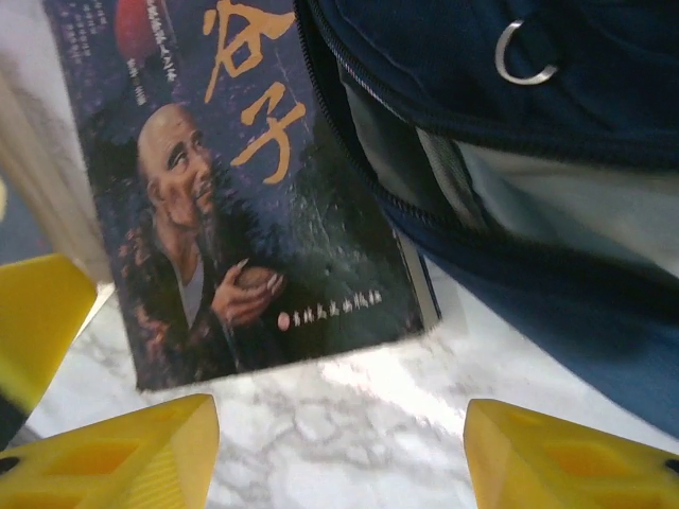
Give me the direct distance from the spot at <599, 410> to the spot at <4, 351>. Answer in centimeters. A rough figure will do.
Roughly 16 centimetres in a straight line.
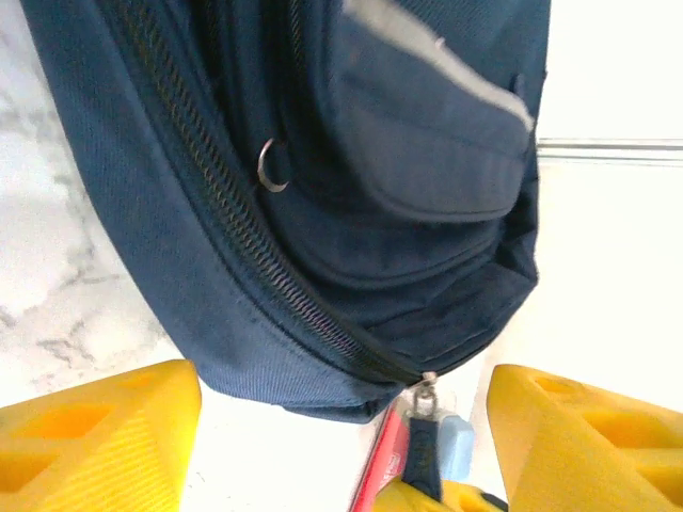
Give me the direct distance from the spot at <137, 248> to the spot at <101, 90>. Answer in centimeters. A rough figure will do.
Roughly 4 centimetres in a straight line.
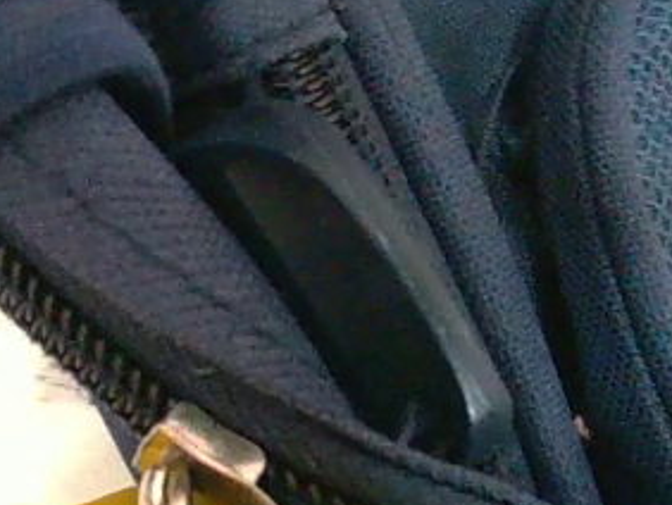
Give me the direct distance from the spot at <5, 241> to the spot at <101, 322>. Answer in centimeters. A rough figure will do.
Roughly 1 centimetre in a straight line.
